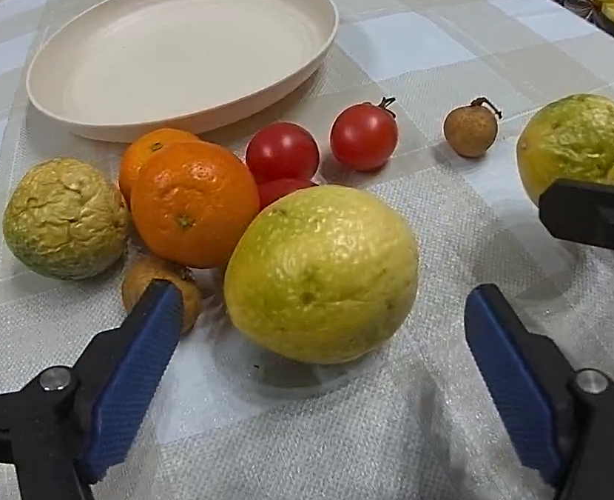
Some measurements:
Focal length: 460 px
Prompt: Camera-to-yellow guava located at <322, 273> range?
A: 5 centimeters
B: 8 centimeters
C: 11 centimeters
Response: C

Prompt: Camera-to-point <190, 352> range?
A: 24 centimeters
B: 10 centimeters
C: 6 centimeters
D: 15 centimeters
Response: D

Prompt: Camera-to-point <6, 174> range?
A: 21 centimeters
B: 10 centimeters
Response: A

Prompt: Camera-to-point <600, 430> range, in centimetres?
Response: 6 centimeters

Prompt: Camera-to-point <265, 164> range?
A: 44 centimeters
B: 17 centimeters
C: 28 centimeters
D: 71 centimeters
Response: B

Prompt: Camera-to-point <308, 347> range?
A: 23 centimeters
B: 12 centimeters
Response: B

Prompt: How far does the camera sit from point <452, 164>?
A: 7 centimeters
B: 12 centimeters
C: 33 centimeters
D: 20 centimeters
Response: D

